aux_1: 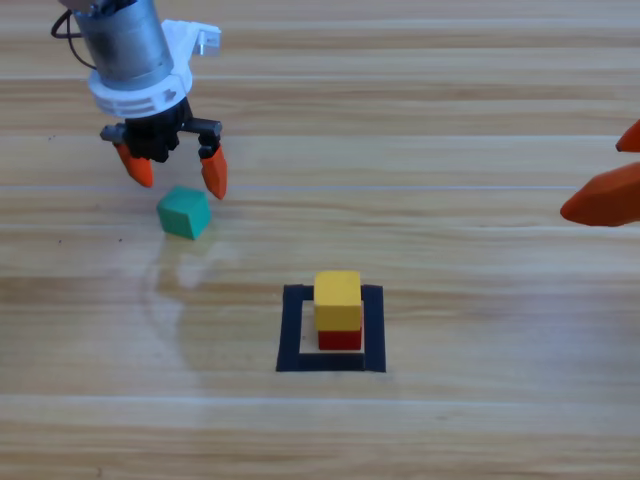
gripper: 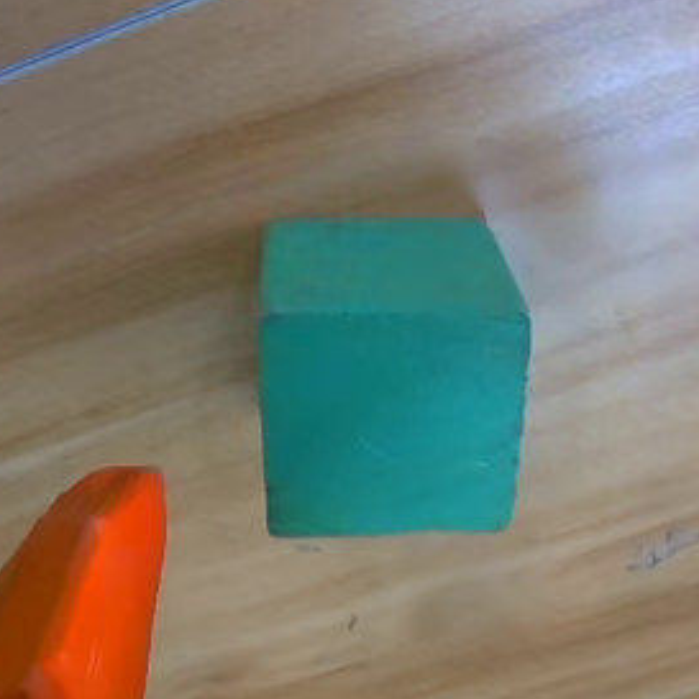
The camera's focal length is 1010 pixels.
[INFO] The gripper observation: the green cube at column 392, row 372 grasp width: 4.0 cm
